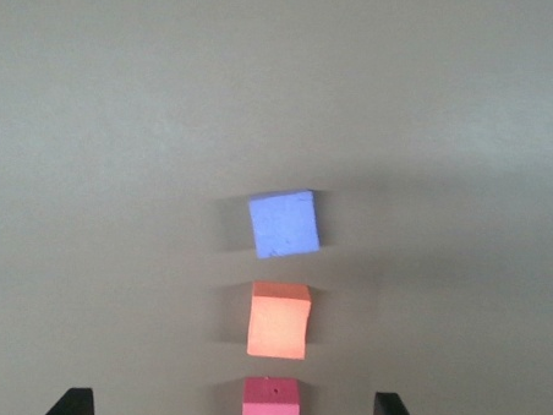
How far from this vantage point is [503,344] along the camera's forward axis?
547mm

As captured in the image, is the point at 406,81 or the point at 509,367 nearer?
the point at 406,81

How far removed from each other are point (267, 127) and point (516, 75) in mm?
272

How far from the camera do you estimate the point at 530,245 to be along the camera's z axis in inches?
21.14

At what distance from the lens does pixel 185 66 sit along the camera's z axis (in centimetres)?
50.6

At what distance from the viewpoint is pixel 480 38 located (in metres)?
0.514

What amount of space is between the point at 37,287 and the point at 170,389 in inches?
7.60

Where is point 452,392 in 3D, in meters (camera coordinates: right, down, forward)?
(0.208, 0.219, 0.551)

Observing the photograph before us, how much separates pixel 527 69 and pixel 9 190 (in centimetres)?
57.4

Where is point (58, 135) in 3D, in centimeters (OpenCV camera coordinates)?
(-23.5, -7.7, 50.8)

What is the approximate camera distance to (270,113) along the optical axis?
514mm

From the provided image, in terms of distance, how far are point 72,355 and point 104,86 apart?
0.306 metres

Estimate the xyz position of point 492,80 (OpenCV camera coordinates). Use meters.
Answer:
(0.229, -0.135, 0.518)

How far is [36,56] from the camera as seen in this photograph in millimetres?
500

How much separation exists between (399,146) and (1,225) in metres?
0.446

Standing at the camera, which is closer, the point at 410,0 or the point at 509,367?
the point at 410,0

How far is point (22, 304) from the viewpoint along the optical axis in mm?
525

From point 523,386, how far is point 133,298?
18.44 inches

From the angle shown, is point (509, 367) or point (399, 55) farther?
point (509, 367)

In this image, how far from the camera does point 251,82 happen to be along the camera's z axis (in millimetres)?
510

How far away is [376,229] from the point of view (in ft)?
1.739
